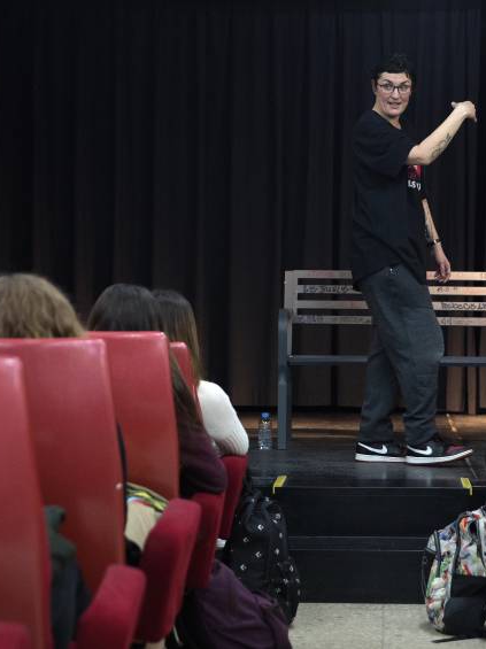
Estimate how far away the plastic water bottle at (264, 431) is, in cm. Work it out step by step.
Opposite edges: (265, 411), (265, 450)
True span ≈ 17.8 cm
Span in pixels = 450 - 411 = 39 px
Focal length ≈ 1130 px
Distance from the camera = focal length · true span / span in pixels = 1130 · 17.8 / 39 = 515.7 cm
